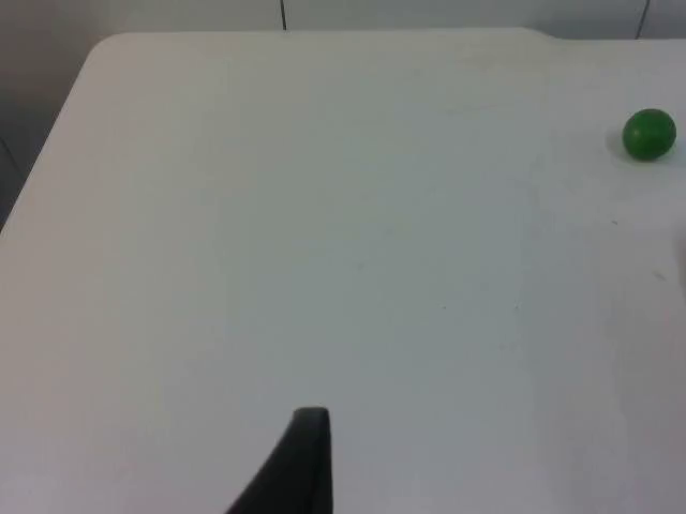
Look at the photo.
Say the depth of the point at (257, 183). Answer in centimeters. 59.4 cm
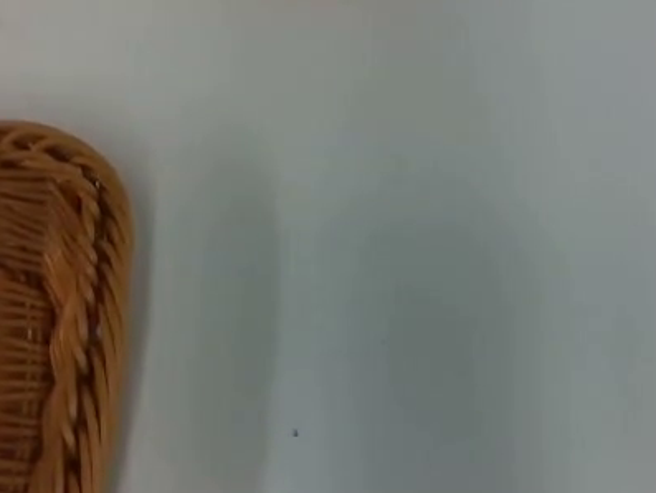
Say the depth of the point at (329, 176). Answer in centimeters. 38.0 cm
